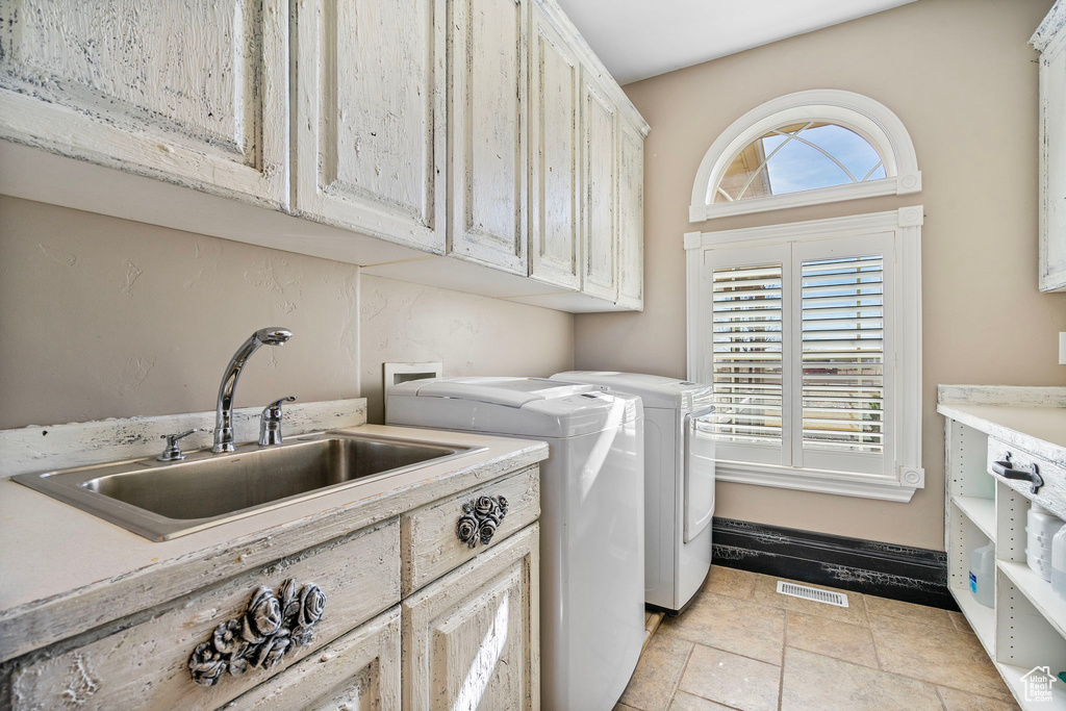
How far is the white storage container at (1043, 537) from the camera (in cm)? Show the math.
Opposite edges: (1034, 502), (1049, 580)
Real size ≈ 23.2 cm
Size in pixels = √((1049 − 1034)² + (580 − 502)²) = 79 px
Focal length ≈ 490 px
Distance from the camera = focal length × real size / size in pixels = 490 × 23.2 / 79 = 143.9 cm
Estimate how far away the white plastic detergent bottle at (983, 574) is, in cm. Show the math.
Opposite edges: (989, 541), (987, 607)
Real size ≈ 26.2 cm
Size in pixels = √((989 − 987)² + (607 − 541)²) = 66 px
Distance from the camera = focal length × real size / size in pixels = 490 × 26.2 / 66 = 194.5 cm
